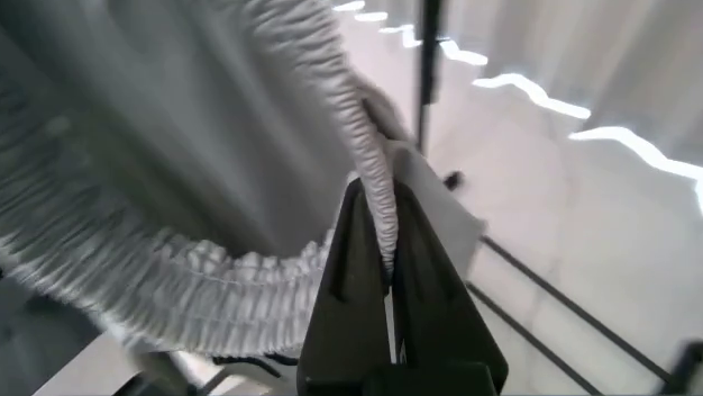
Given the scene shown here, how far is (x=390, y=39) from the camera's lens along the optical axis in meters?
1.627

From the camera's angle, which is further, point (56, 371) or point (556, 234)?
point (556, 234)

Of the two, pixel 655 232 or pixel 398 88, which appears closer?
pixel 655 232

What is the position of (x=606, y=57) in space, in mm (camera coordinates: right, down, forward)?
(766, -419, 1084)

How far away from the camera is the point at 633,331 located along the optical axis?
89.0 cm

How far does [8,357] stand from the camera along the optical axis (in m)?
0.303

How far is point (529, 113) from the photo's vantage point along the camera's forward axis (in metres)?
1.297

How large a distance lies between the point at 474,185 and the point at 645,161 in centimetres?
52.6

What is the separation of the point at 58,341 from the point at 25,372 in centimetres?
3.3

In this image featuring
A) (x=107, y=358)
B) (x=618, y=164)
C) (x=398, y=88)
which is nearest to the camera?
(x=107, y=358)

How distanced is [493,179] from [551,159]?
0.670 ft

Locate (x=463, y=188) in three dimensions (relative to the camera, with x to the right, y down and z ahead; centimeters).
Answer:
(36.1, -3.1, 117.6)

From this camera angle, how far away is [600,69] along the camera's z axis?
1.116 m

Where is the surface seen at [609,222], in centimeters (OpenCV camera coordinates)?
(74.4, 7.0, 104.4)

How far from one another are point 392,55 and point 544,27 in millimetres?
599

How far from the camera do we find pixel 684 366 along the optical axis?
83.3cm

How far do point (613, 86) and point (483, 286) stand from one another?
2.376 ft

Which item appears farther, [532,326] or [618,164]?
[618,164]

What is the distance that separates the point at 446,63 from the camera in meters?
1.485

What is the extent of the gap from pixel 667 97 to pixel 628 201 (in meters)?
0.308

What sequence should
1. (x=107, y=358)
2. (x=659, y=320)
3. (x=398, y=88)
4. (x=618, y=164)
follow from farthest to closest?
(x=398, y=88) > (x=618, y=164) > (x=659, y=320) > (x=107, y=358)

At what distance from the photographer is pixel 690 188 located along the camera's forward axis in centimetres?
106.0

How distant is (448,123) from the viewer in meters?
1.329
